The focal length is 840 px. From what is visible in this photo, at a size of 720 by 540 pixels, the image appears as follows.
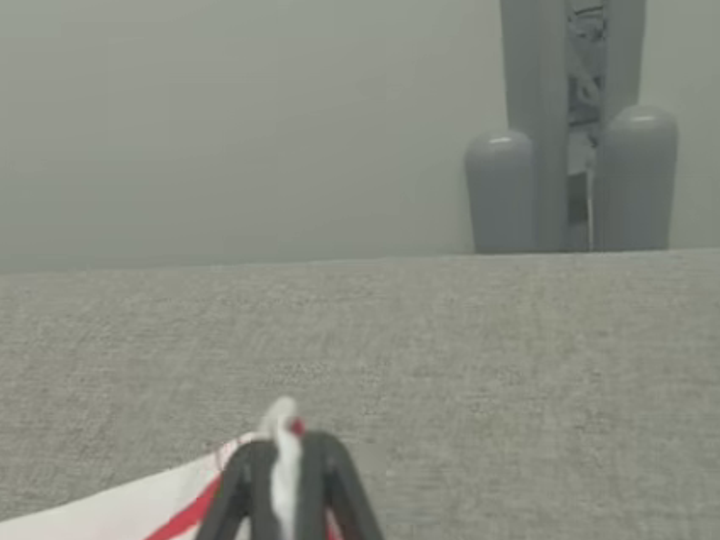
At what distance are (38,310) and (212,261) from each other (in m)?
0.325

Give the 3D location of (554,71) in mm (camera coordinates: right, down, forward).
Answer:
(104, -105, 487)

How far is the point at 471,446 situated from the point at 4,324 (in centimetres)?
15.6

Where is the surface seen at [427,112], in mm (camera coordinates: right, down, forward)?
(36, -88, 500)

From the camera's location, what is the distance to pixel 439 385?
199 mm

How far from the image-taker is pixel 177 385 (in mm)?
213

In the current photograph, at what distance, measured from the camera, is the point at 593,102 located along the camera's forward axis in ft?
1.633

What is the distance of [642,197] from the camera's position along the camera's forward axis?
1.702ft

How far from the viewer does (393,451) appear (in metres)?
0.183

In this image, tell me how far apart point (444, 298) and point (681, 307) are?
58 mm

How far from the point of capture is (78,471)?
192 mm

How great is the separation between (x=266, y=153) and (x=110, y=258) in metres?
0.149

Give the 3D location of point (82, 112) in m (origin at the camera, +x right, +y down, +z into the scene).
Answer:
(-0.172, -0.097, 0.522)

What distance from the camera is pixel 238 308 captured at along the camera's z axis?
9.49 inches

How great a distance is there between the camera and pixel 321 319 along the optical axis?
0.230 metres

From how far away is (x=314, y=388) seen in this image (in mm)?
204

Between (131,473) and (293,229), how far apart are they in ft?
1.247

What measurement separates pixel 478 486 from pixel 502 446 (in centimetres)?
1.2
